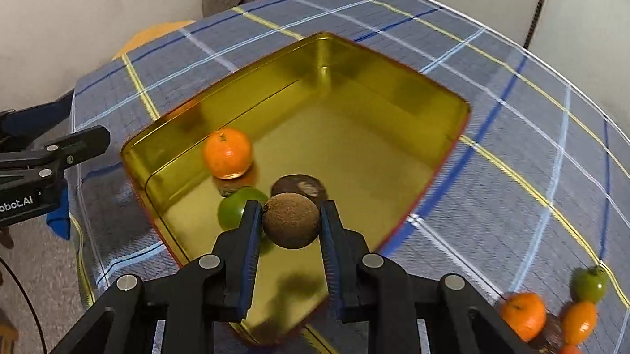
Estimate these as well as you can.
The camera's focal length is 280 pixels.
The true width of the brown round fruit at pixel (289, 219) is 2.3 centimeters.
Of the brown round fruit at pixel (289, 219) and the green fruit at pixel (229, 211), nearest the camera position is the brown round fruit.
